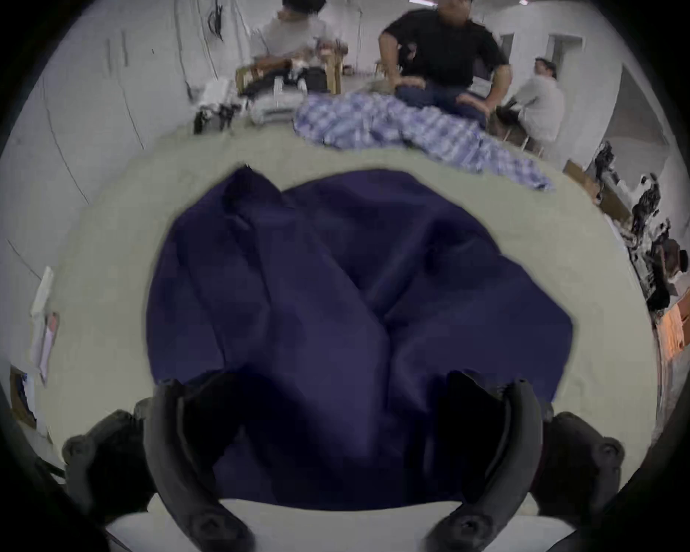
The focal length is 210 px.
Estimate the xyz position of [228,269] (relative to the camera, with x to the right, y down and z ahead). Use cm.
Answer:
(-7.4, -0.4, 12.2)

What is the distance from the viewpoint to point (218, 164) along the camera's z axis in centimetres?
29.0

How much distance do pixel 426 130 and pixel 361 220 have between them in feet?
1.192

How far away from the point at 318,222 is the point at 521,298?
0.542 feet

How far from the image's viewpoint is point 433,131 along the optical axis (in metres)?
0.369

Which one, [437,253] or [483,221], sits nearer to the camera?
[437,253]

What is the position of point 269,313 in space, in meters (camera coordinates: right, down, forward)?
(-0.040, 0.020, 0.105)

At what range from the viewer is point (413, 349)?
0.340 ft

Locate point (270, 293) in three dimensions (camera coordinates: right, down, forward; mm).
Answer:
(-39, 10, 107)

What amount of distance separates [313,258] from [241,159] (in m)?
0.301

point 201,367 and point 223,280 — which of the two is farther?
point 223,280

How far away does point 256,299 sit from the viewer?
0.363ft

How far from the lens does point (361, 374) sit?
0.276 ft

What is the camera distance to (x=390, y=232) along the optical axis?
0.479ft

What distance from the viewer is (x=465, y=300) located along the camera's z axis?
0.391 ft

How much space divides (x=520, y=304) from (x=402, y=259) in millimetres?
94

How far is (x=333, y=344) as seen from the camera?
3.61 inches

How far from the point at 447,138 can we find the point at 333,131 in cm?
24.8

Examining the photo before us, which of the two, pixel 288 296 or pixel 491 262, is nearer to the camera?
pixel 288 296

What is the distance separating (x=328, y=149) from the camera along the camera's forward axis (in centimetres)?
30.7

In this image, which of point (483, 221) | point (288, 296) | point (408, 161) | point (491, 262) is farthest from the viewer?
point (408, 161)

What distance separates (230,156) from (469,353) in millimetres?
427

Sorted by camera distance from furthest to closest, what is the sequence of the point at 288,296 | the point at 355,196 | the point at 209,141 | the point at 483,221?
the point at 209,141 → the point at 483,221 → the point at 355,196 → the point at 288,296
